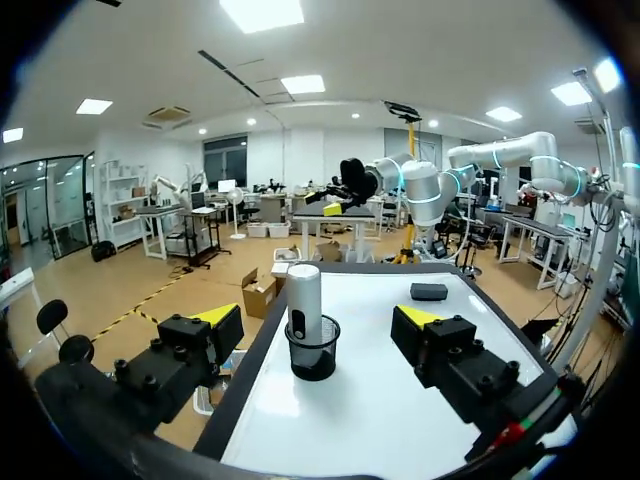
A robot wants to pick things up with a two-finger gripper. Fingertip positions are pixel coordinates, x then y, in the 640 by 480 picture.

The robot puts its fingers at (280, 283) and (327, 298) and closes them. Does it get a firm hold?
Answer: Yes

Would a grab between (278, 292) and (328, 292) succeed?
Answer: Yes

